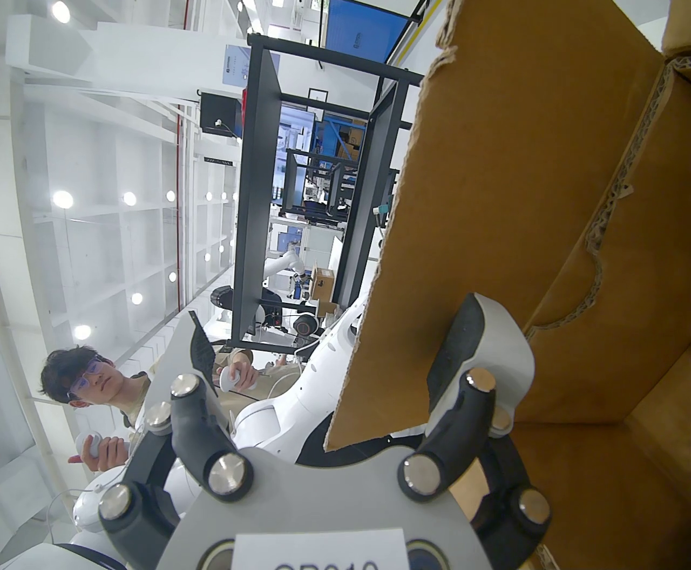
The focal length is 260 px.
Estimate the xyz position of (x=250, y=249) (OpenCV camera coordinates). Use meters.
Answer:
(-0.239, -0.095, 0.742)

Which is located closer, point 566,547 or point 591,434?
point 566,547

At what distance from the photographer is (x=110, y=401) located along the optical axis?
87.0 cm

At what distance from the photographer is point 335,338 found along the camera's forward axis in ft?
1.357

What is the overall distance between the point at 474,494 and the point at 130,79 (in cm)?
422.9

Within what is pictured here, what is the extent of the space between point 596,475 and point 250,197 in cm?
72.0

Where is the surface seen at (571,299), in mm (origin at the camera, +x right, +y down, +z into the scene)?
(139, 9, 145)

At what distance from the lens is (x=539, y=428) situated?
190 millimetres

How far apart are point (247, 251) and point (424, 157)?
0.660 metres

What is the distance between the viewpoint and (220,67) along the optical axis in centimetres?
274.1

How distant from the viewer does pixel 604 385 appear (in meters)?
0.175

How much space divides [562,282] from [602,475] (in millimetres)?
147

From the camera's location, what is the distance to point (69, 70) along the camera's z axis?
254.1 centimetres

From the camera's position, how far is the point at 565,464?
0.555 feet

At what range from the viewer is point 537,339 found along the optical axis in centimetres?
15.4

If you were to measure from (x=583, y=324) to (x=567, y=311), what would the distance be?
0.050ft

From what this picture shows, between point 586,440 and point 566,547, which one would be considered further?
point 586,440

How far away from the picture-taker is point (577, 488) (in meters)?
0.155

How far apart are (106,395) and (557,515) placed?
1175mm

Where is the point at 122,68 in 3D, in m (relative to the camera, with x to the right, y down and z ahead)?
(-2.338, -2.399, 2.651)
